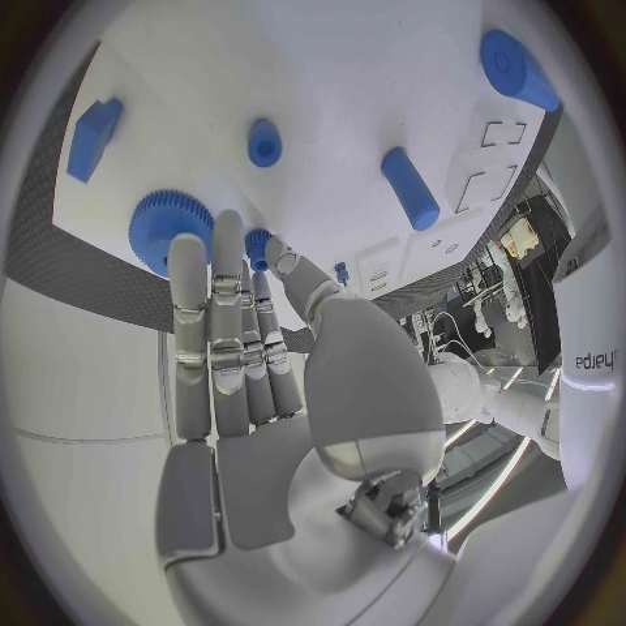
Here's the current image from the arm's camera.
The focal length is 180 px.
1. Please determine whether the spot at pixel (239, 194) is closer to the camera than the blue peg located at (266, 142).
no
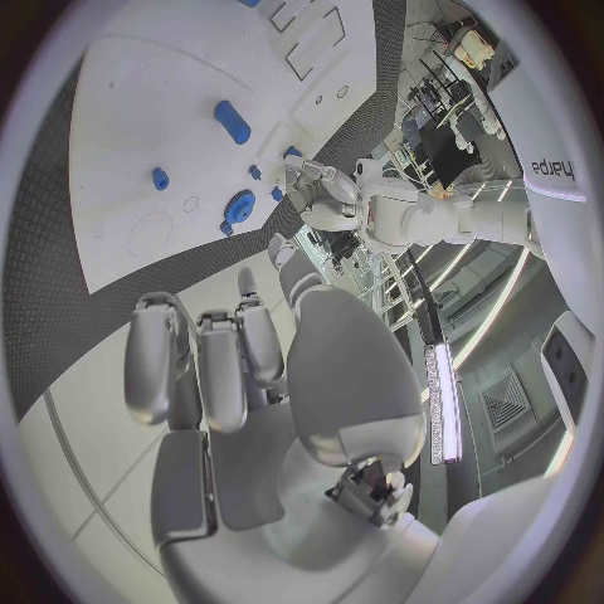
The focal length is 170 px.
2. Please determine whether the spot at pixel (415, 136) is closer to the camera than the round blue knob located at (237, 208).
no
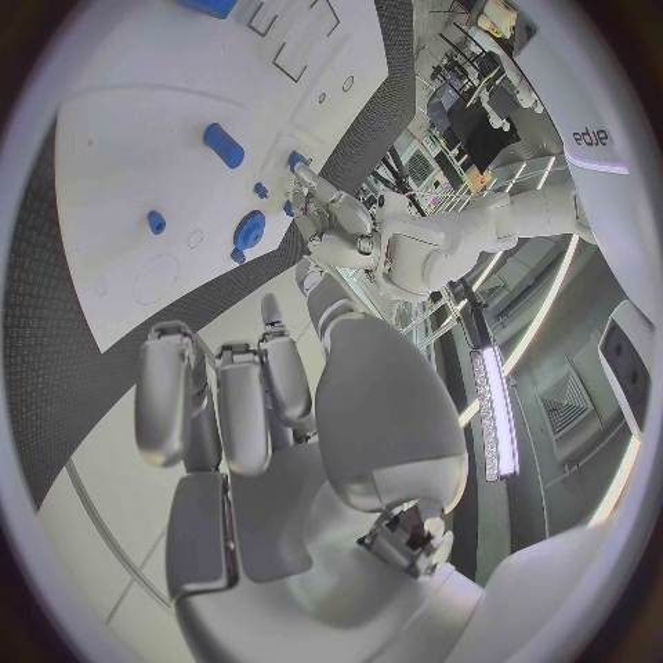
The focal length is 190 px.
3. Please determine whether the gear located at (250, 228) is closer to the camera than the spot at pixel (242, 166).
no
